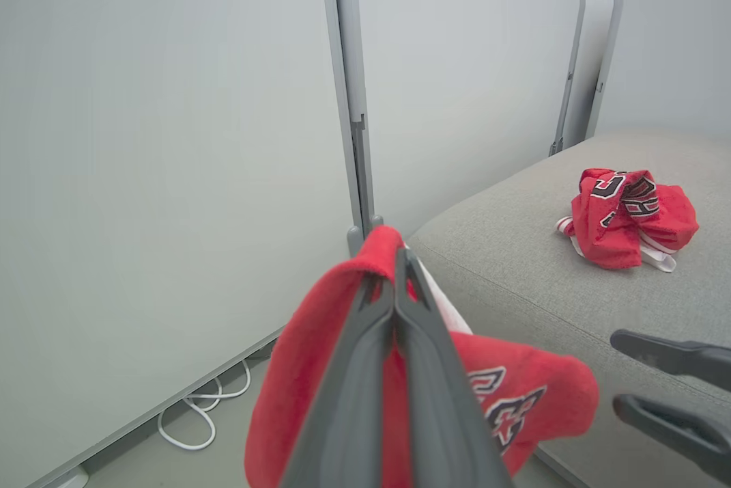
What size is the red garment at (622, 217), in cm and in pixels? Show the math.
True span ≈ 14.7 cm
Endpoints: (577, 196), (682, 247)
Span in the image = √((682 - 577)² + (247 - 196)²) = 117 px
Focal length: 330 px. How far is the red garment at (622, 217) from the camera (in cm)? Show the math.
Depth = focal length × true span / span in the image = 330 × 14.7 / 117 = 41.5 cm
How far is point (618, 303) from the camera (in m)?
0.408
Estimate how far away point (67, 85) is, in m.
0.399
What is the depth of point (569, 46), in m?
1.268
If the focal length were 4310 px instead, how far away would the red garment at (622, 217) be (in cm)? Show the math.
Depth = focal length × true span / span in the image = 4310 × 14.7 / 117 = 541.5 cm
